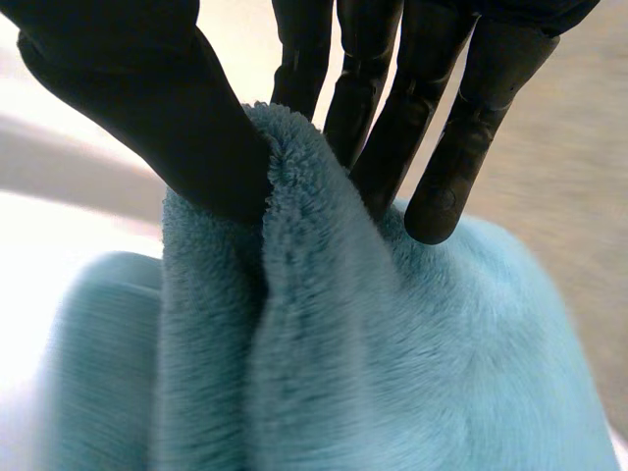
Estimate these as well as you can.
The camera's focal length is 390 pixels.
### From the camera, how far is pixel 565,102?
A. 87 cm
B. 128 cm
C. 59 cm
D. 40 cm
C

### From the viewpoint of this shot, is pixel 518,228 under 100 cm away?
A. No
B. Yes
B

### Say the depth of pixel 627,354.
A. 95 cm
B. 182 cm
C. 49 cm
C

